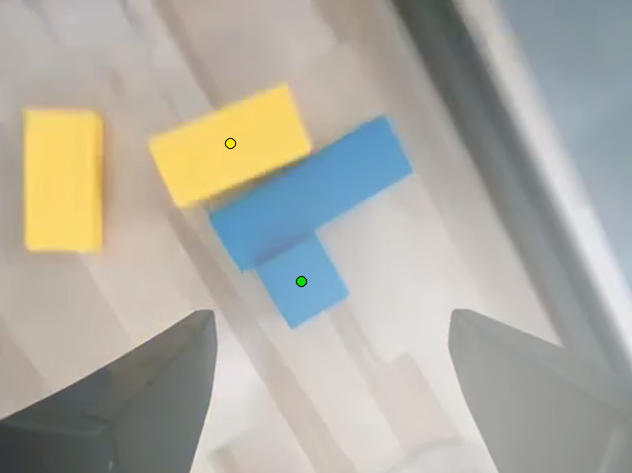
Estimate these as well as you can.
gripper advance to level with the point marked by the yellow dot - 9.1 centimetres.
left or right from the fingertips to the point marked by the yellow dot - Left.
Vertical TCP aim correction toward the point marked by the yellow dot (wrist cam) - Up.
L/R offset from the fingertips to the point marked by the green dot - Left: 0.9 centimetres.
